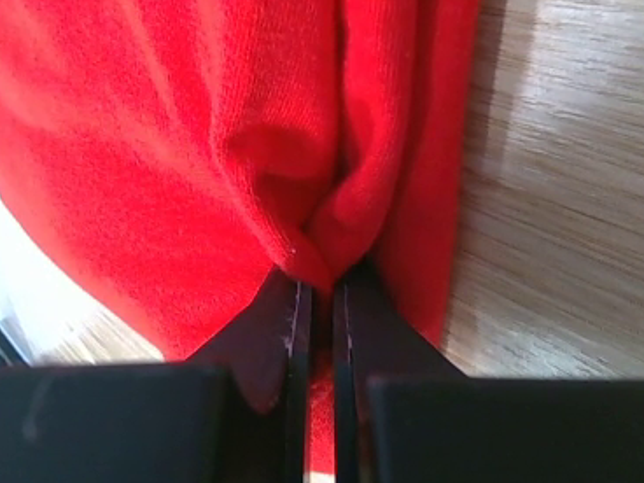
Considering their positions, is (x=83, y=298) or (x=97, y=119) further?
(x=83, y=298)

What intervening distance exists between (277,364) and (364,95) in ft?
0.157

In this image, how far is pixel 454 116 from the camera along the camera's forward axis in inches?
4.36

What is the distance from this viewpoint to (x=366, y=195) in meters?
0.117

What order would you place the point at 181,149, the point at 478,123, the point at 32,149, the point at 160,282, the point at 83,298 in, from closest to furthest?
the point at 478,123
the point at 181,149
the point at 160,282
the point at 32,149
the point at 83,298

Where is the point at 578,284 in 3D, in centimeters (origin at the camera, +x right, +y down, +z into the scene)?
(4.2, 0.7, 11.1)

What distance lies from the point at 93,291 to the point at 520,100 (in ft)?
0.464

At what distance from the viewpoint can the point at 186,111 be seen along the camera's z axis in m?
0.142

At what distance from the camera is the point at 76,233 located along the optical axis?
19.1cm

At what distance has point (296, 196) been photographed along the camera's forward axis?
0.400 ft

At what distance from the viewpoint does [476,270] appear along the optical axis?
0.129m

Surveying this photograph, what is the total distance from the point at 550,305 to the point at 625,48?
0.048m

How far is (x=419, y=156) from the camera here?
4.56 inches

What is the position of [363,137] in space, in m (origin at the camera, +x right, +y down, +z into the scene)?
(0.007, -0.018, 0.115)

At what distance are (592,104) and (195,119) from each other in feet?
0.263

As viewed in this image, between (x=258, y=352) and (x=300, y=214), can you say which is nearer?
(x=258, y=352)

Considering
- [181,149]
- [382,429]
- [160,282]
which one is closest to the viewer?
[382,429]

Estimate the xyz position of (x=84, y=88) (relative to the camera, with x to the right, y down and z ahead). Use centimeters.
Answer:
(-5.9, -3.8, 16.9)

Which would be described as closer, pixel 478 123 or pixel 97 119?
pixel 478 123

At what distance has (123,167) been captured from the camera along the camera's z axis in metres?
0.171

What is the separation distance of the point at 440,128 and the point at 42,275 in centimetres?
38.4

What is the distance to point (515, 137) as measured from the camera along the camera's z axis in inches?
4.23

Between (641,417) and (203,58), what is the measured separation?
11.4 centimetres
